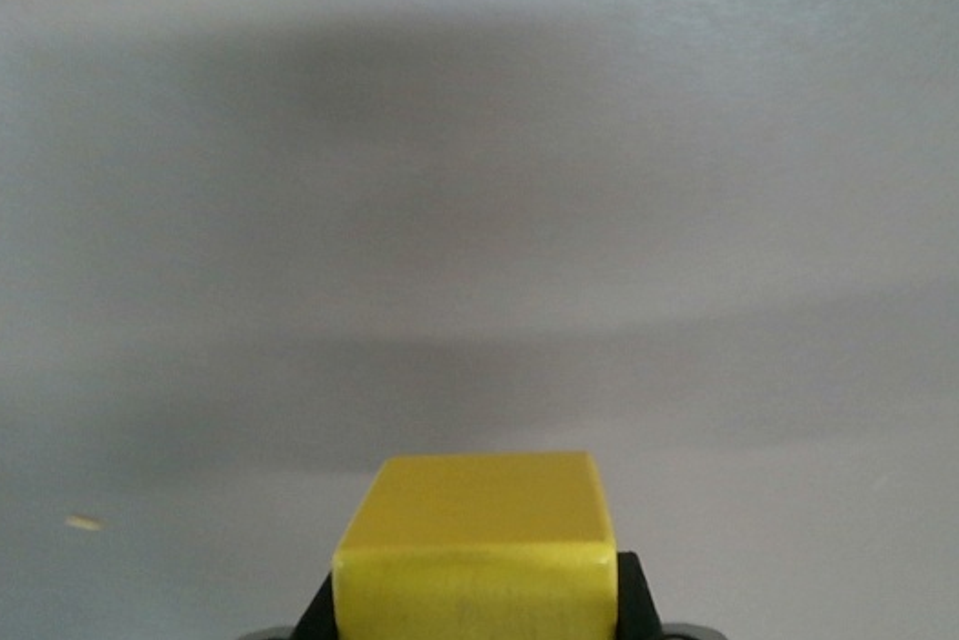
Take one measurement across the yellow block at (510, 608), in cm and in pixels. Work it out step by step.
Actual span ≈ 4.9 cm
Opposite edges: (336, 608), (615, 608)
Span in the image = 615 - 336 = 279 px
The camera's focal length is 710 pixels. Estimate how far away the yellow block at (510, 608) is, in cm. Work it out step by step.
Depth = focal length · actual span / span in the image = 710 · 4.9 / 279 = 12.5 cm
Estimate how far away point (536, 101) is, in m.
0.21
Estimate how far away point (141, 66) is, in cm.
20.7
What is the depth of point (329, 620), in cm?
12.8
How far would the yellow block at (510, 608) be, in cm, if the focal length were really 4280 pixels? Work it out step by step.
Depth = focal length · actual span / span in the image = 4280 · 4.9 / 279 = 75.2 cm
